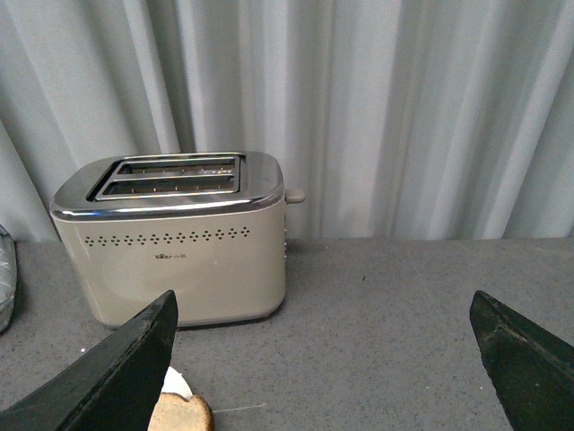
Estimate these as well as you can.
Input: Work out how the tool tip must move in its own frame to touch the bread. (Unit: cm) Leave out the unit. Use signs: + is right and down and forward.
Output: (-11.2, +25.0, +11.8)
Input: how much to nudge the hand left or right for the toaster
(Unit: cm) Leave out the unit. Count right as positive.
Output: -10.7
